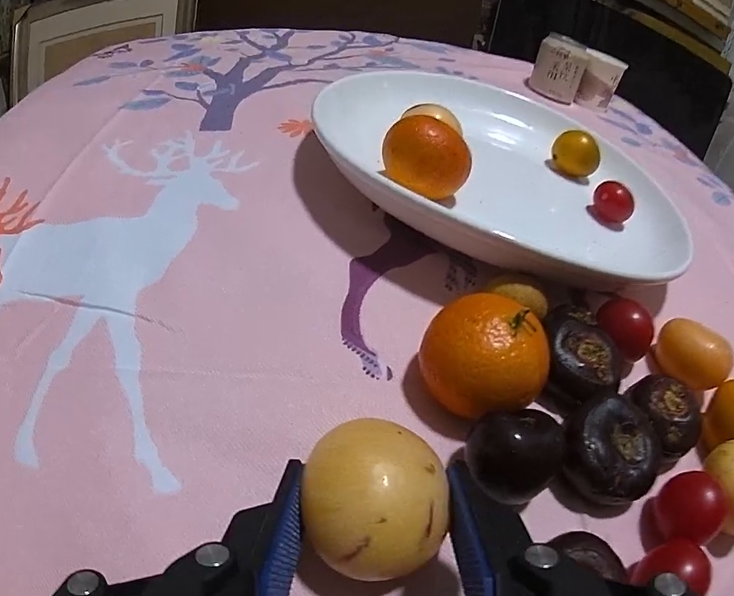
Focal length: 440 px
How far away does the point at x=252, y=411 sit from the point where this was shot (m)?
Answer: It's 0.141 m away.
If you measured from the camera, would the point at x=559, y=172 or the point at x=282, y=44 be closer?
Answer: Closer: the point at x=559, y=172
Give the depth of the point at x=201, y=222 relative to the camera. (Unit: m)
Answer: Somewhere near 0.208 m.
